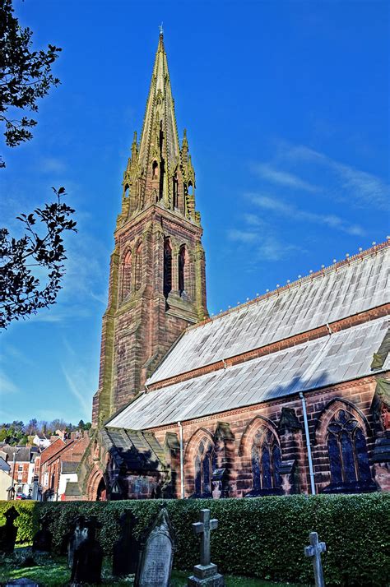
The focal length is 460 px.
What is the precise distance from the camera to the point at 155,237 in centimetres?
3703

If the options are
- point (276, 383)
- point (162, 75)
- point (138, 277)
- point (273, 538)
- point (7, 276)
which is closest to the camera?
point (7, 276)

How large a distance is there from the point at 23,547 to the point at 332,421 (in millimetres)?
15119

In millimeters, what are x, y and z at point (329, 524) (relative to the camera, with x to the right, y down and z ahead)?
(3019, 5180, 10344)

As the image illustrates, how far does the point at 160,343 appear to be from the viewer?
33281 millimetres

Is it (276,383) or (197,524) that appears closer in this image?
(197,524)

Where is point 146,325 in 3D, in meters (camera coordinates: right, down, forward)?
(-3.52, 2.38, 33.72)

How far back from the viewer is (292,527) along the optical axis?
11.0 m

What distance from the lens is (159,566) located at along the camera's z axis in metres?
9.18

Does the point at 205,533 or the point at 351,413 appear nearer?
the point at 205,533

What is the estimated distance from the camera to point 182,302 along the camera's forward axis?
36.9m

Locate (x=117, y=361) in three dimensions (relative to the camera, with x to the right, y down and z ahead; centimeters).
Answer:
(-589, 514, 3491)

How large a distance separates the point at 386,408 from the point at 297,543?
17.8ft

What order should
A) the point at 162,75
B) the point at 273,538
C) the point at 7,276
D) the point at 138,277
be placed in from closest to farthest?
the point at 7,276 → the point at 273,538 → the point at 138,277 → the point at 162,75

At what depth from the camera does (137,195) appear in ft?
137

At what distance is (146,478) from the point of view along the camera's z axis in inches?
816

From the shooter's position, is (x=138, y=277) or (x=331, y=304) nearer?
(x=331, y=304)

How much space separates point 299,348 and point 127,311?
658 inches

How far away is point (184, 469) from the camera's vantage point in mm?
22125

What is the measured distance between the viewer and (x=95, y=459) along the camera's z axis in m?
22.0

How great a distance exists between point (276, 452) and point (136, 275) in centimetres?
2259

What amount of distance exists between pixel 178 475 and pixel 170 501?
8305 mm

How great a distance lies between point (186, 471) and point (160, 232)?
20402 millimetres
